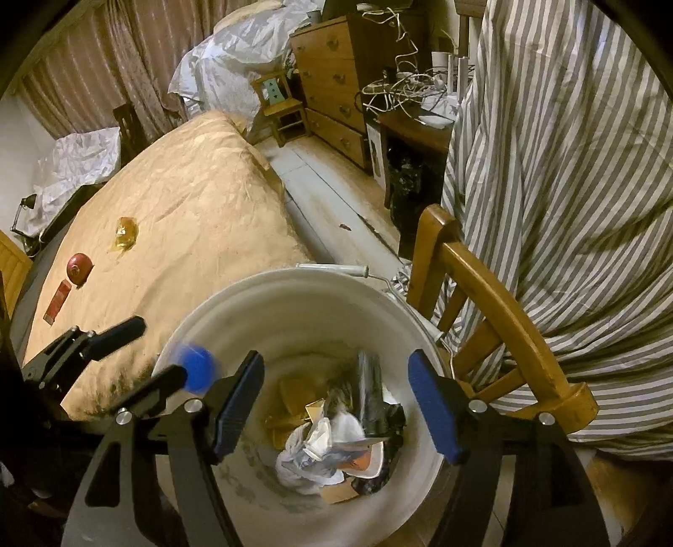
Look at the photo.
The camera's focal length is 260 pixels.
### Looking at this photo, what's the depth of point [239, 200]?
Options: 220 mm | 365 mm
365 mm

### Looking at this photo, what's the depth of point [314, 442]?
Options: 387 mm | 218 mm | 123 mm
218 mm

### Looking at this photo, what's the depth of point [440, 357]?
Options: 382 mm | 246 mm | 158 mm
158 mm

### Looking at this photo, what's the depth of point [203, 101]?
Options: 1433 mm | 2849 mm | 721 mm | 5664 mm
1433 mm

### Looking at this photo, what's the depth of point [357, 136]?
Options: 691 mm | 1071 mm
1071 mm

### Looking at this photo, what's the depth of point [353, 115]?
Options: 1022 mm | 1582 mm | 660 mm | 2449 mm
1022 mm

